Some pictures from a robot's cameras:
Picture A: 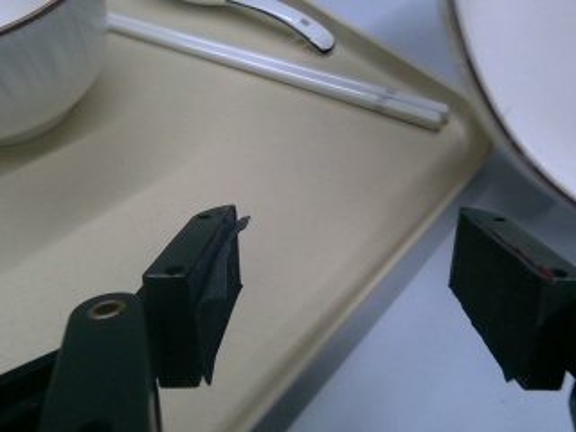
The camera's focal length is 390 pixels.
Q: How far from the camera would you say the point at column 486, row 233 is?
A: 84 mm.
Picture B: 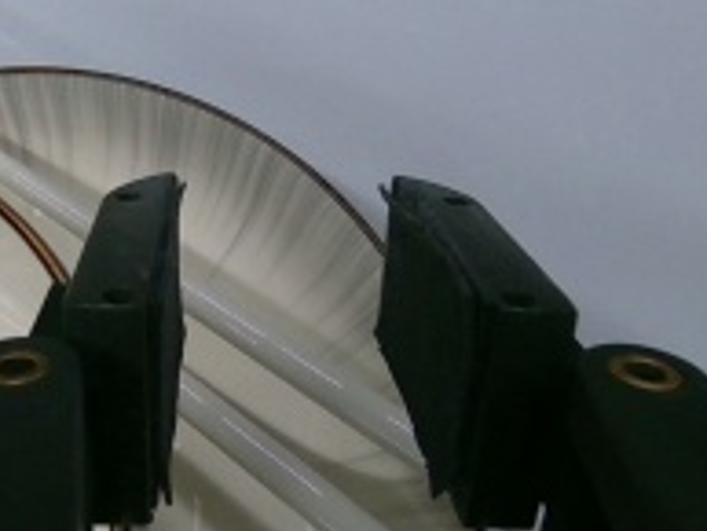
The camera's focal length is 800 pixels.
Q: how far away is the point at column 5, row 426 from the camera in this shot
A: 61 mm.
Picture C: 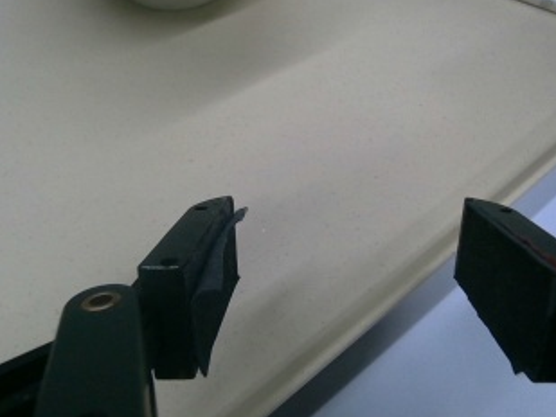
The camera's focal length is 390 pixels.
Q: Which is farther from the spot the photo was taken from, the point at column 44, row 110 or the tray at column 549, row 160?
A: The point at column 44, row 110.
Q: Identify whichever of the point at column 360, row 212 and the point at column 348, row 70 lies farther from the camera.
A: The point at column 348, row 70.
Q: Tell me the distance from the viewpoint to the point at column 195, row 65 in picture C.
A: 214 mm.
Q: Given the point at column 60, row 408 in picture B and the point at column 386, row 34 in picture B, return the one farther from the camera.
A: The point at column 386, row 34 in picture B.
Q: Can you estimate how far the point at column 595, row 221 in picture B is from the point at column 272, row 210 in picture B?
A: 88 mm.
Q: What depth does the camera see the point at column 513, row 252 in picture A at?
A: 76 mm.
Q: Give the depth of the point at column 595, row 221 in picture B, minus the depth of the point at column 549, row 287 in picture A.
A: 165 mm.
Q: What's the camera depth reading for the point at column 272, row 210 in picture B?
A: 213 mm.
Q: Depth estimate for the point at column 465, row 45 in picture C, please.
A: 205 mm.
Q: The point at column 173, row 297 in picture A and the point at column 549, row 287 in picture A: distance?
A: 66 mm.
